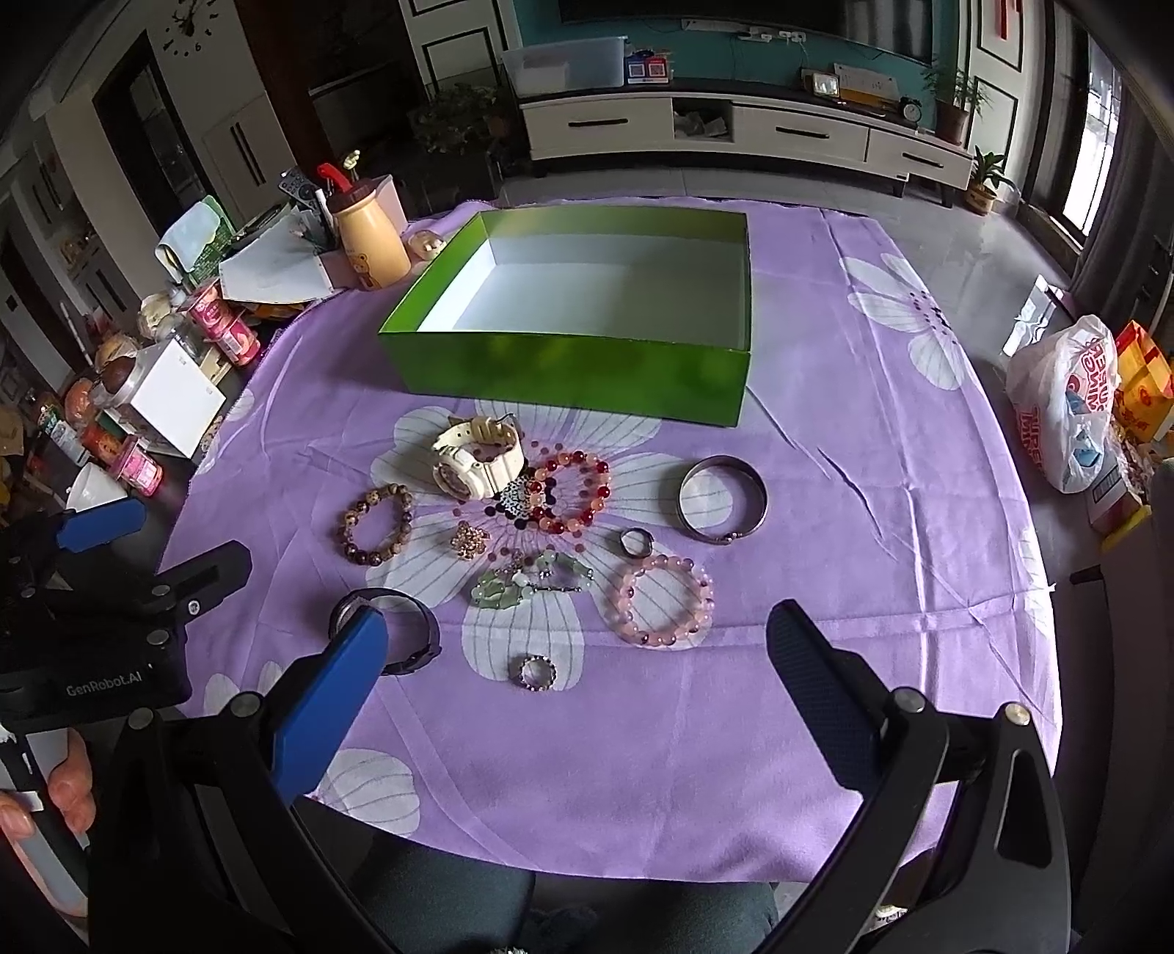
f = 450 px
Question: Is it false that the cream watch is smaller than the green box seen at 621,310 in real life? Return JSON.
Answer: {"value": "no"}

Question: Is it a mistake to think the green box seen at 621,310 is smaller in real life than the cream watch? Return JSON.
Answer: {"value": "yes"}

